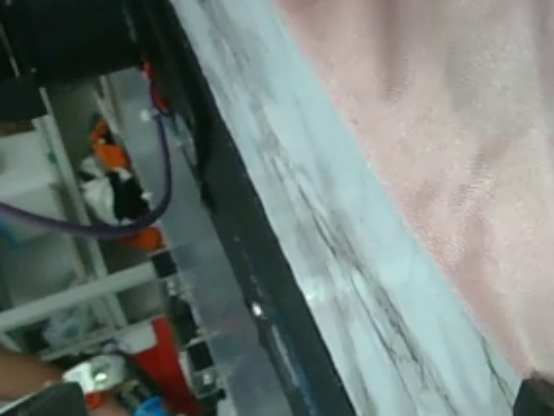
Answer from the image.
### Tell me if the point at <113, 57> is beyond 700 mm from the camera.
[A] No [B] Yes
A

### From the camera, how far is the point at <146, 288>?
[A] 2305 mm [B] 10080 mm [C] 4820 mm [D] 21081 mm
A

### I want the one farther from the camera, the point at <455, 290> or the point at <230, 57>.
[A] the point at <230, 57> [B] the point at <455, 290>
A

### How do the point at <267, 385> and the point at <467, 234> compare, which is closer to the camera?
[A] the point at <467, 234> [B] the point at <267, 385>
A

### In this picture, how far from the camera is the point at <510, 26>?
[A] 53 mm [B] 255 mm [C] 24 mm [D] 116 mm
D

### If you stretched a string from the point at <467, 234> straight to the point at <267, 385>, how long would it be?
[A] 200 mm [B] 390 mm
B

### If you stretched a string from the point at <146, 288> straight to the point at <510, 26>, how long would it be?
[A] 2245 mm [B] 1384 mm
A

### Please determine how far apart the point at <455, 290> and the point at <230, 57> are.
[A] 295 mm [B] 175 mm
B

